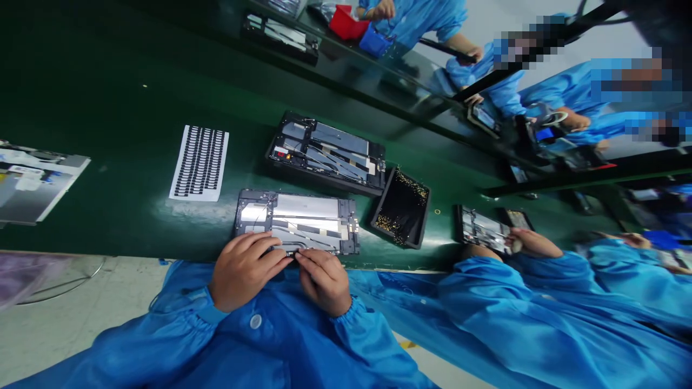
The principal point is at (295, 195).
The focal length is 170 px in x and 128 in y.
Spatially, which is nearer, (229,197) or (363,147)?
(229,197)

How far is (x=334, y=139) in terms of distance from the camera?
0.34m

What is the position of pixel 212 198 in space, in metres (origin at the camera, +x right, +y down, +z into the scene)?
(-0.146, 0.006, 0.301)

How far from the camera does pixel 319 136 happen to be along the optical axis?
0.33 meters

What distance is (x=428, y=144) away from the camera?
0.72m

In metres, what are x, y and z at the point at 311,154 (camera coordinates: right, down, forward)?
(0.031, -0.099, 0.310)

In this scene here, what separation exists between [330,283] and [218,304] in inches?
6.07

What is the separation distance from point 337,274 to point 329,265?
0.84 inches

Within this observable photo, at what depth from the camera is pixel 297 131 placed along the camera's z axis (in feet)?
1.04

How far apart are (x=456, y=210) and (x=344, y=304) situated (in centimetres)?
53.9

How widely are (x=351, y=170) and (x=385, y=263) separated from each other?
0.29 metres

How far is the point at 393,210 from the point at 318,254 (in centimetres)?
26.9

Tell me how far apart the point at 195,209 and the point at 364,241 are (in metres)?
0.36

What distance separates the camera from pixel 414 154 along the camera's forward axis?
2.195ft

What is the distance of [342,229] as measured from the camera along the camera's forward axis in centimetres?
34.6

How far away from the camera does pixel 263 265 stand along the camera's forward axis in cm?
22.7

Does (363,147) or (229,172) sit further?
(363,147)

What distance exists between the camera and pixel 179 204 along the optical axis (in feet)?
0.92

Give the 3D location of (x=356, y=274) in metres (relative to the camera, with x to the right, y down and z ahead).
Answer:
(0.225, 0.381, 0.621)

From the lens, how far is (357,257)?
36.2 centimetres
